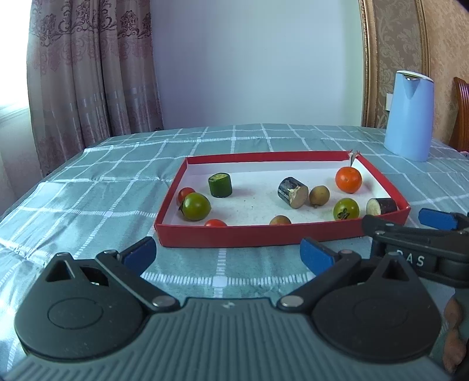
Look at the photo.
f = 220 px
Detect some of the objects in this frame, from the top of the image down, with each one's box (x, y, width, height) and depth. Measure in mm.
1. patterned curtain: [27, 0, 136, 175], 757 mm
2. red shallow box: [154, 151, 256, 97], 278 mm
3. red tomato: [335, 166, 27, 28], 298 mm
4. green cucumber piece: [208, 173, 24, 25], 308 mm
5. red tomato: [176, 187, 19, 18], 296 mm
6. green tomato: [179, 192, 32, 29], 262 mm
7. green tomato: [333, 198, 27, 22], 230 mm
8. red tomato: [204, 219, 23, 8], 234 mm

